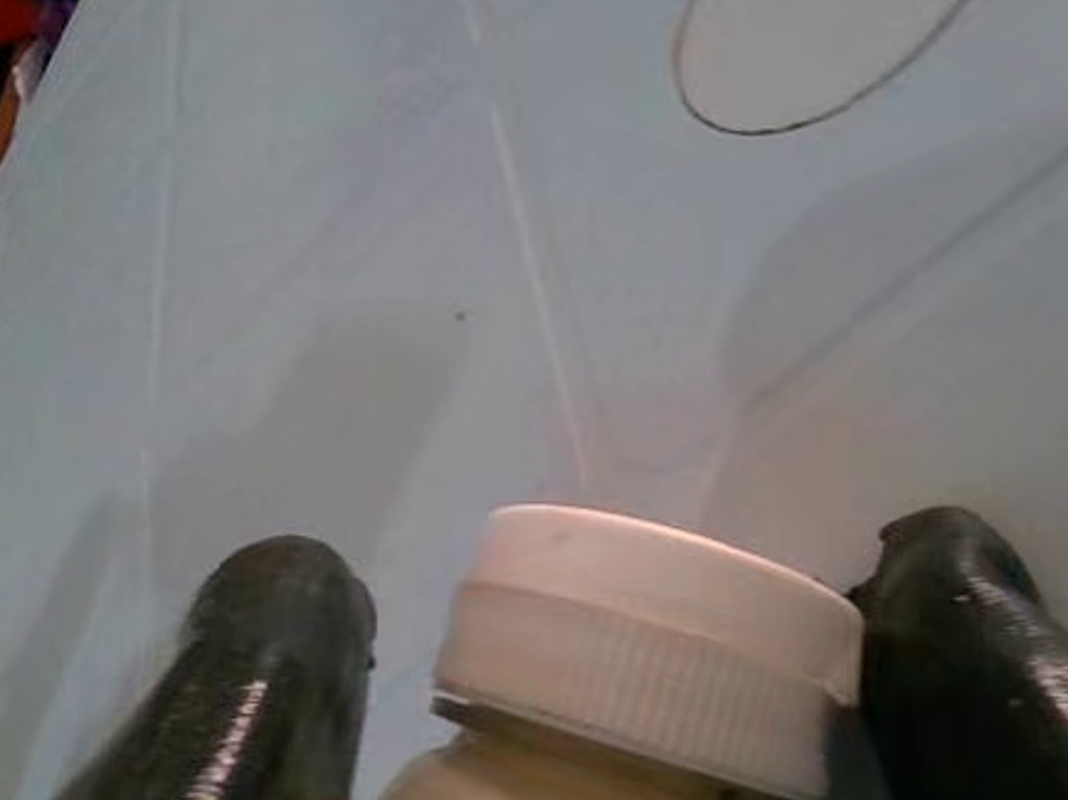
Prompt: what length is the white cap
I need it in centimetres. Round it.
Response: 4

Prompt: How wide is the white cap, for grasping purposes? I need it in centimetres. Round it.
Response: 2

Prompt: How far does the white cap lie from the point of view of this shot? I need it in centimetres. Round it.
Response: 8

